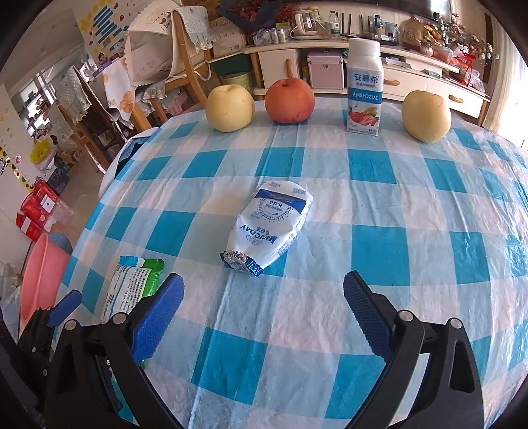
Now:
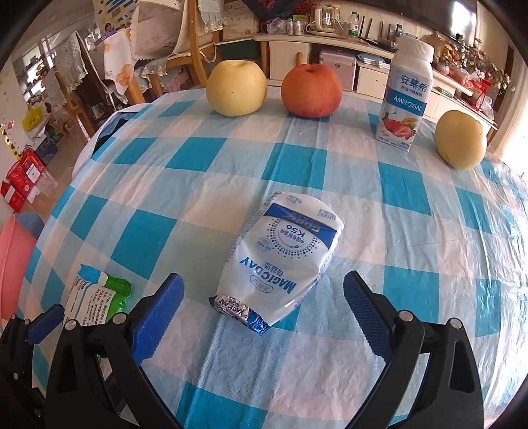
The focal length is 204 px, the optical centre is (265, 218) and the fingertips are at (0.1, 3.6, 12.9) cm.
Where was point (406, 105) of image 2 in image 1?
[364, 98]
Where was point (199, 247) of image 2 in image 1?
[212, 227]
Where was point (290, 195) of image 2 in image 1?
[272, 182]
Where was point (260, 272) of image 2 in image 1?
[253, 233]
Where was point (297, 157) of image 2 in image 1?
[281, 156]
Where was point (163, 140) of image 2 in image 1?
[177, 157]
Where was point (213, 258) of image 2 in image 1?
[222, 232]
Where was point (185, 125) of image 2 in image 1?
[193, 143]
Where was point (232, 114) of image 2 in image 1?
[229, 129]
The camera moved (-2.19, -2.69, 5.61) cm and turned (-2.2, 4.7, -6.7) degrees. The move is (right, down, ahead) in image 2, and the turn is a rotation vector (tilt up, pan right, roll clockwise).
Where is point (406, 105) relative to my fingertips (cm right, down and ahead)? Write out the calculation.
Same point in image 1: (364, 98)
Lens distortion: too large to triangulate
Depth by eye ≈ 15.0 cm
Right of the camera ≈ 14.8 cm
Down from the camera ≈ -11.9 cm
From the fingertips = (right, down, depth) - fingertips = (14.8, -11.9, 15.0) - (0.1, 3.6, 12.9) = (14.7, -15.5, 2.1) cm
Between the fingers? no
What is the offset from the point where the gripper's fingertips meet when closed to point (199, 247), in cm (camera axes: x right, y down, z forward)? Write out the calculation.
Same point in image 1: (212, 227)
Lens distortion: small
Without the rotation = (212, 227) rotated by (2.2, -4.7, 6.7) degrees = (194, 212)
Shift in y = 212 - 247 = -35 px
Pixels from centre = 212 - 218 = -6 px
Depth = (focal length × move down - pixels from centre × move ahead) / shift = (204 × (-2.69) - (-6) × 5.61) / (-35) = (-548.76 - (-33.66)) / (-35) = -515.1 / (-35) = 14.7 cm
Right of the camera ≈ -5.0 cm
Down from the camera ≈ 2.2 cm
From the fingertips = (right, down, depth) - fingertips = (-5.0, 2.2, 14.7) - (0.1, 3.6, 12.9) = (-5.1, -1.4, 1.8) cm
Between the fingers? no
